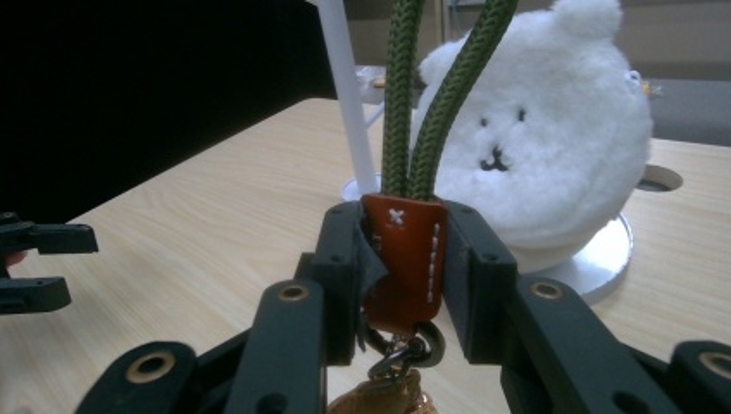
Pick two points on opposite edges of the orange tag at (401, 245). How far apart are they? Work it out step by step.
Real size: about 3.3 cm
Opposite edges: (396, 331), (405, 198)
Size in pixels = sqrt((405 - 396)^2 + (331 - 198)^2) = 133 px
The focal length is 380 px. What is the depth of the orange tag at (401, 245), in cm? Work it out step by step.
Depth = focal length * real size / size in pixels = 380 * 3.3 / 133 = 9.4 cm
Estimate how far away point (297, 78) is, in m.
1.307
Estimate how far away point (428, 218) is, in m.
0.088
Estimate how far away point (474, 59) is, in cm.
8.5
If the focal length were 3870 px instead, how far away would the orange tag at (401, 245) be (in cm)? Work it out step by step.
Depth = focal length * real size / size in pixels = 3870 * 3.3 / 133 = 96.0 cm
